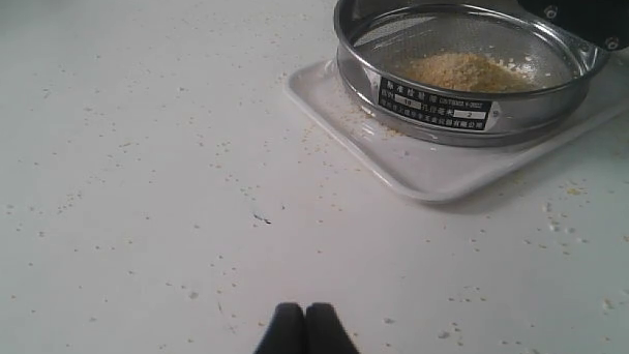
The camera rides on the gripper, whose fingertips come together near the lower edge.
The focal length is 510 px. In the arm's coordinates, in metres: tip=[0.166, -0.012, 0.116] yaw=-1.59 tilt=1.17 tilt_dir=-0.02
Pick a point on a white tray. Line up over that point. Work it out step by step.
White tray: pixel (425, 171)
Spot straight below the gripper: below the image
Offset right in the image: about 0.087 m
Offset up in the image: about 0.201 m
Image right, in the arm's axes = (cos(yaw), sin(yaw)) = (cos(-1.59), sin(-1.59)) = (-0.019, -1.000)
Image up, in the arm's axes = (-sin(yaw), cos(yaw)) = (1.000, -0.019)
Move = offset right * image right + offset up * image up = 0.087 * (-0.019, -1.000) + 0.201 * (1.000, -0.019) = (0.199, -0.091) m
Goal = tip + move = (0.166, -0.012) + (0.199, -0.091) = (0.365, -0.103) m
Distance to move = sqrt(0.199^2 + (-0.091)^2) = 0.219 m
Lined up to begin with (within 0.02 m)? 0.219 >= 0.02, so no
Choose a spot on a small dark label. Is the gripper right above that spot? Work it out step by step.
Small dark label: pixel (441, 111)
Spot straight below the gripper: below the image
Offset right in the image: about 0.095 m
Offset up in the image: about 0.222 m
Image right, in the arm's axes = (cos(yaw), sin(yaw)) = (cos(-1.59), sin(-1.59)) = (-0.019, -1.000)
Image up, in the arm's axes = (-sin(yaw), cos(yaw)) = (1.000, -0.019)
Move = offset right * image right + offset up * image up = 0.095 * (-0.019, -1.000) + 0.222 * (1.000, -0.019) = (0.220, -0.099) m
Goal = tip + move = (0.166, -0.012) + (0.220, -0.099) = (0.386, -0.111) m
Distance to move = sqrt(0.220^2 + (-0.099)^2) = 0.241 m
Lined up (within 0.02 m)? 0.241 >= 0.02, so no
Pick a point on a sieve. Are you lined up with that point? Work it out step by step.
Sieve: pixel (393, 23)
Spot straight below the gripper: below the image
Offset right in the image: about 0.088 m
Offset up in the image: about 0.383 m
Image right, in the arm's axes = (cos(yaw), sin(yaw)) = (cos(-1.59), sin(-1.59)) = (-0.019, -1.000)
Image up, in the arm's axes = (-sin(yaw), cos(yaw)) = (1.000, -0.019)
Move = offset right * image right + offset up * image up = 0.088 * (-0.019, -1.000) + 0.383 * (1.000, -0.019) = (0.381, -0.095) m
Goal = tip + move = (0.166, -0.012) + (0.381, -0.095) = (0.547, -0.107) m
Distance to move = sqrt(0.381^2 + (-0.095)^2) = 0.393 m
Lined up (within 0.02 m)? 0.393 >= 0.02, so no
